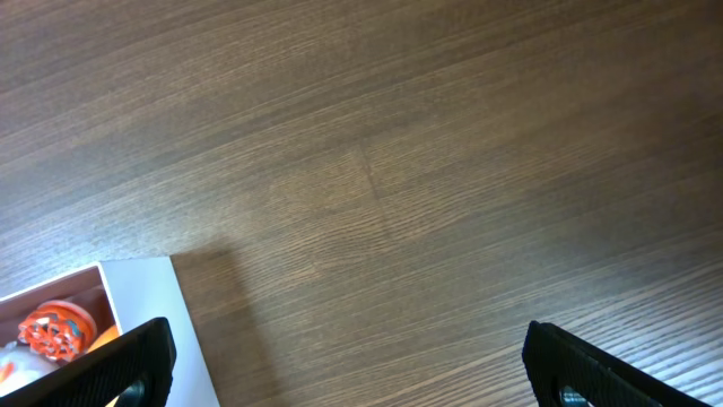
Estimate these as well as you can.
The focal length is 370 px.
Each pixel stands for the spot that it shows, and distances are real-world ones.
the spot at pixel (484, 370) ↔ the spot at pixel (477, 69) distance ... 280 mm.
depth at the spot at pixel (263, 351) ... 332 mm.
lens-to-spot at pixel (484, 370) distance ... 323 mm.
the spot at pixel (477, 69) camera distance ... 355 mm.
